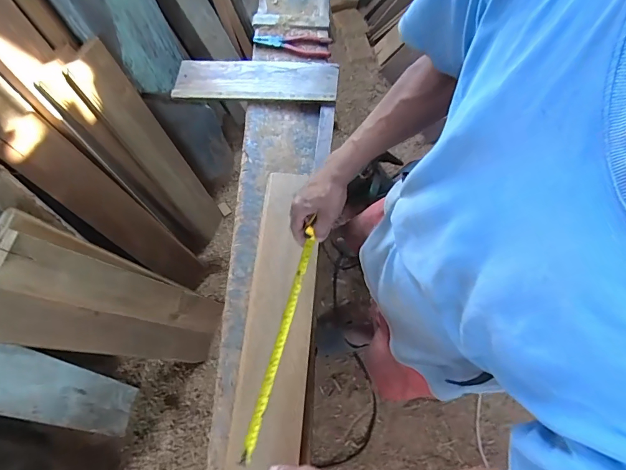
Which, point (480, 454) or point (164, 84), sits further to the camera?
point (480, 454)

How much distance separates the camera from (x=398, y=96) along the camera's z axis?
0.532 meters

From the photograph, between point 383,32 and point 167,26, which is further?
point 383,32

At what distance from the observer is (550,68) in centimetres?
23.7

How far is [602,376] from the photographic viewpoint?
0.233 meters

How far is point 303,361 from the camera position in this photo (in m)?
0.709

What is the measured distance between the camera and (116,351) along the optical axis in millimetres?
858

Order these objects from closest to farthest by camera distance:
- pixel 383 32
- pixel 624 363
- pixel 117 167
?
pixel 624 363
pixel 117 167
pixel 383 32

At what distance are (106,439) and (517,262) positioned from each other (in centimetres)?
110.0

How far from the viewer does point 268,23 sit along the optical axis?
3.375ft

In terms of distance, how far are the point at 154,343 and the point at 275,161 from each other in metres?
0.561

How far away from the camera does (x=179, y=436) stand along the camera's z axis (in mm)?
1040

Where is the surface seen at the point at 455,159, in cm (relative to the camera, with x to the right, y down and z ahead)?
(12.3, -6.5, 35.1)

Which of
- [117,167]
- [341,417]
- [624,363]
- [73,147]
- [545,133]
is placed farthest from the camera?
[341,417]

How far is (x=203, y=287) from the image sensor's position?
1293 mm

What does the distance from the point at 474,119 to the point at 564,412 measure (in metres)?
0.213

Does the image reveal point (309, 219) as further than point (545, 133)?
Yes

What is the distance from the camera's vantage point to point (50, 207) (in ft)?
2.610

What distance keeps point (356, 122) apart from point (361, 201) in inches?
18.10

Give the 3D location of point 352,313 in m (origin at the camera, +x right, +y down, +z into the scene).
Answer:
(0.135, 0.276, 1.381)

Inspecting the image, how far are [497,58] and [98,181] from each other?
933 millimetres

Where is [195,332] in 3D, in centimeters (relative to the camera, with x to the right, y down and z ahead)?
(-34.3, 28.2, 109.9)

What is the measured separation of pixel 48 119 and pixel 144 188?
0.971 feet
